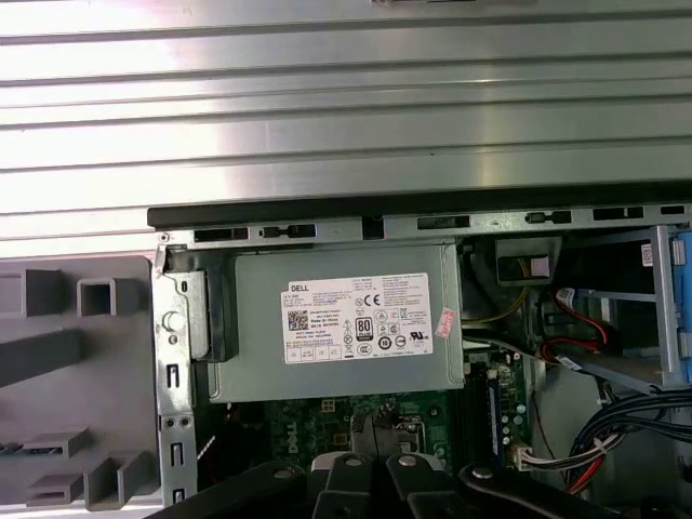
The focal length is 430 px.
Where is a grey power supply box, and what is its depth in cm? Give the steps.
Position in the image: (337, 321)
Edges: (238, 327), (459, 314)
Apparent size = sqrt((459 - 238)^2 + (327 - 314)^2) = 221 px
Actual size: about 11.6 cm
Distance = focal length * actual size / apparent size = 430 * 11.6 / 221 = 22.6 cm
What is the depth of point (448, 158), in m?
0.39
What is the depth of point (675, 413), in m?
0.29
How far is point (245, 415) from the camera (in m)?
0.30
